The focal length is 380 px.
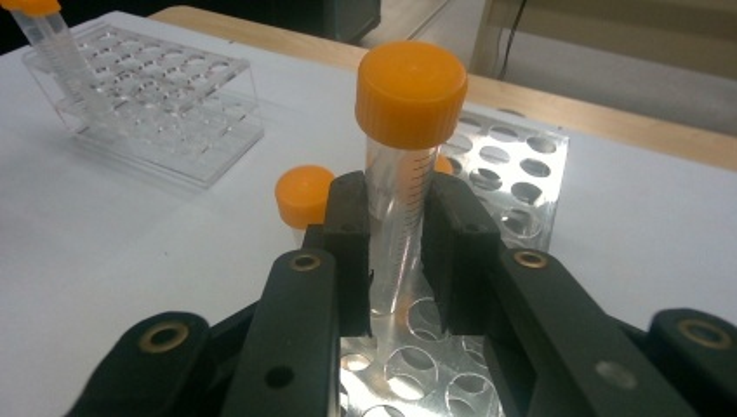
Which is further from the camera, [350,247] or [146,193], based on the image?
[146,193]

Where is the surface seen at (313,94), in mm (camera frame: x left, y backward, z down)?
(57, -399, -122)

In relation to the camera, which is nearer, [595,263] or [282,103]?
[595,263]

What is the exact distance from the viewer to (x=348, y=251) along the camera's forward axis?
80 millimetres

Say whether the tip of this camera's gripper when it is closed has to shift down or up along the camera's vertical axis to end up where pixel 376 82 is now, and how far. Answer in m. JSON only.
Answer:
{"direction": "up", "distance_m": 0.030}

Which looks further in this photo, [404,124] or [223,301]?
[223,301]

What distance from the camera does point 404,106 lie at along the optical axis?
2.51 inches

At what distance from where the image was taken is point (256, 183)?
1.009 feet

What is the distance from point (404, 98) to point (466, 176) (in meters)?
0.156

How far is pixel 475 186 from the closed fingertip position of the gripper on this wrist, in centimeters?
10.8

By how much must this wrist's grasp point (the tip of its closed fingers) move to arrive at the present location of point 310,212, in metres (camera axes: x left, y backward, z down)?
(0.027, -0.007, -0.007)

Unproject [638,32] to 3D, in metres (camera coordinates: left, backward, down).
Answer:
(-0.871, -1.201, -0.570)

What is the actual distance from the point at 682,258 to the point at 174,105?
376 millimetres

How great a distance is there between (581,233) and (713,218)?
0.377ft

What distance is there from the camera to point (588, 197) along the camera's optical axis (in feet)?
1.015

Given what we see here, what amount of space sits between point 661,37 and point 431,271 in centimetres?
152.5

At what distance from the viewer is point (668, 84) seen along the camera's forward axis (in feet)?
5.928

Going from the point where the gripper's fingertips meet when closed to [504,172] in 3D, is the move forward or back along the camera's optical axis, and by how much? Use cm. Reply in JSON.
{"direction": "forward", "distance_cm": 10.2}

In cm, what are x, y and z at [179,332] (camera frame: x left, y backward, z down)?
(3.1, -6.1, 2.0)

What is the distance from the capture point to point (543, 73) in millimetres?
1836

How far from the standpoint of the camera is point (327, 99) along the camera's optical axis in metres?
0.393

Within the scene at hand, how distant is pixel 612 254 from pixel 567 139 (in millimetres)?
98

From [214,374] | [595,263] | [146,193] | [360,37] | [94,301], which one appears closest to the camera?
[214,374]

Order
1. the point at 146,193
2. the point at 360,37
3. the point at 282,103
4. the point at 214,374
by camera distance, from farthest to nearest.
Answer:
the point at 360,37
the point at 282,103
the point at 146,193
the point at 214,374

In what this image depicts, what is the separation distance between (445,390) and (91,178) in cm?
31.8

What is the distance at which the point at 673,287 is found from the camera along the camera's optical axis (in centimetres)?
25.3

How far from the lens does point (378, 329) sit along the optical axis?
14.1cm
